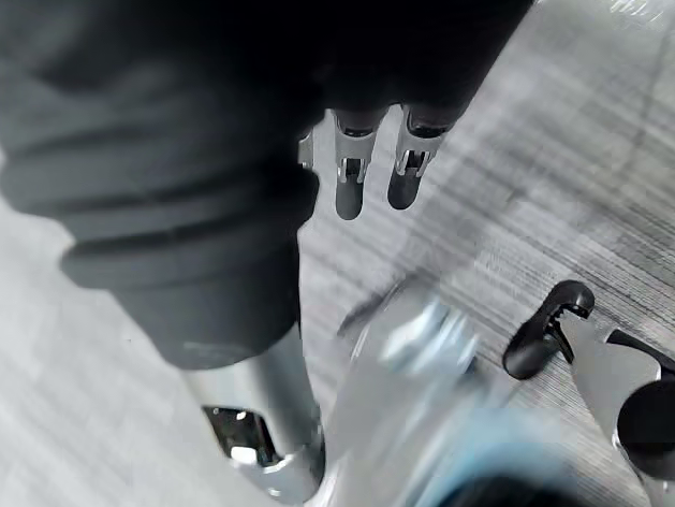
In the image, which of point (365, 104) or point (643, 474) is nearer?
point (365, 104)

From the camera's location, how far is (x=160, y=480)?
70.3cm

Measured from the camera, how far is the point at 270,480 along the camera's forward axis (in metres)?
0.089

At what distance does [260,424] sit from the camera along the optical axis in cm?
8.0

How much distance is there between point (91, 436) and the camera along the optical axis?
29.19 inches

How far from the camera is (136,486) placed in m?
0.724

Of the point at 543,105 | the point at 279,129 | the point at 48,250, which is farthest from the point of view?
the point at 48,250

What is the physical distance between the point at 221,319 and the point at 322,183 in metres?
0.530

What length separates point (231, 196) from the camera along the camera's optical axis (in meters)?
0.056

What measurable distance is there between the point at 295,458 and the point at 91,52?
0.097 metres

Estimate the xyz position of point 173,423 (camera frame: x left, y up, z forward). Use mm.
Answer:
(352, -366, 672)

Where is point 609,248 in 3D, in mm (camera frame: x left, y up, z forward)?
(-436, 7, 531)

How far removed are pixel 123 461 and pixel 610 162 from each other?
1.141 m

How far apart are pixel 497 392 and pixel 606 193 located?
14.41 inches

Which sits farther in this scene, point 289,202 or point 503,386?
point 503,386

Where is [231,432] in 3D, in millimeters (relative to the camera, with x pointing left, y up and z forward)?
(27, -46, 80)

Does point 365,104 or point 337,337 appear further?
point 337,337

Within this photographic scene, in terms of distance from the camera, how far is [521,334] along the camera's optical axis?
0.540 metres

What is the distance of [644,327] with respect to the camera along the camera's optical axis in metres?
0.528

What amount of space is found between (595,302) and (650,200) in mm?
179

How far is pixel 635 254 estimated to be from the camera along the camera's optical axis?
0.525m

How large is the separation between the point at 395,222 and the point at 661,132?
0.429 m

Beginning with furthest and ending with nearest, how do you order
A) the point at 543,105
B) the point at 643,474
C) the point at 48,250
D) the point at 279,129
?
1. the point at 48,250
2. the point at 543,105
3. the point at 643,474
4. the point at 279,129
